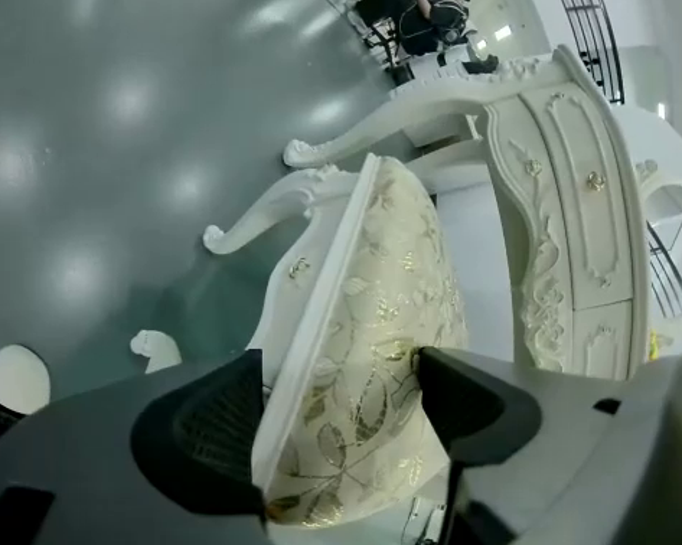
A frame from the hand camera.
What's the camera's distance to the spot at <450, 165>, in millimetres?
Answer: Maybe 653 mm.
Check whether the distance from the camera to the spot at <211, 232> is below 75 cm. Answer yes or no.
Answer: yes
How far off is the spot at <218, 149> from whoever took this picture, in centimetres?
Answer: Close to 45.9 cm.
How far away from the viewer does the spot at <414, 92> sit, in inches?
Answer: Approximately 14.1 in.
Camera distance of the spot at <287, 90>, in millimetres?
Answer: Close to 648 mm.
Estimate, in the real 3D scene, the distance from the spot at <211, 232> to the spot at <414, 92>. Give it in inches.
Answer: roughly 20.9 in
